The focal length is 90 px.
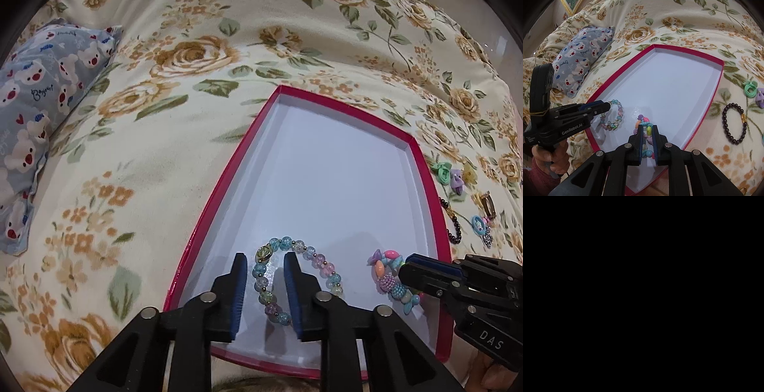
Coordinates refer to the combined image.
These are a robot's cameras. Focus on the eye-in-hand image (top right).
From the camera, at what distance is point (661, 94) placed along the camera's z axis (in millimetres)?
173

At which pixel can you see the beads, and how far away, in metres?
(640,117), 0.152 metres

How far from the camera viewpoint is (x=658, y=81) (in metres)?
0.195

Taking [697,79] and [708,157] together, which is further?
[697,79]

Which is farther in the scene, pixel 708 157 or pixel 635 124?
pixel 635 124

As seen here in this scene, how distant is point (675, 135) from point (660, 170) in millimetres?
56

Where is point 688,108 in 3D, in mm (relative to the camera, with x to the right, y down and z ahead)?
(71, 8, 140)

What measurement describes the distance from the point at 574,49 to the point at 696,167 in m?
0.658

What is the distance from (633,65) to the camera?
244 mm

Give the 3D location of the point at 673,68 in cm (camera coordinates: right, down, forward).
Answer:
(6.7, -8.3, 20.2)

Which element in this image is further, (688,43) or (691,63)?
(688,43)

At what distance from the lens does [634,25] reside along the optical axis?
38.1cm

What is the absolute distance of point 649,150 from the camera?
0.120 m

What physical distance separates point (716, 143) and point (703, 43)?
0.312 m

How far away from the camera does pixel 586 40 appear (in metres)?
0.392

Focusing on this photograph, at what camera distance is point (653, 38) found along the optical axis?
0.356 meters

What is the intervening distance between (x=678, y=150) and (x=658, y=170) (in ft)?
0.207

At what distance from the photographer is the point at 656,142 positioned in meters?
0.083

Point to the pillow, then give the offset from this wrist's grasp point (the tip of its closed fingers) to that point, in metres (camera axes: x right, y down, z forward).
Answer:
(582, 49), offset (-0.372, -0.357, 0.261)
